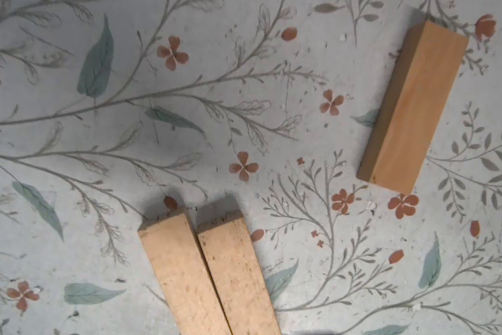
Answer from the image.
Give the depth of the slanted tan block near 427,65 relative to the camera.
=> 14.8 cm
need width of the slanted tan block near 427,65
=> 2.8 cm
Tell me the distance from the viewpoint to the plain tan block near 172,248.
=> 15.0 cm
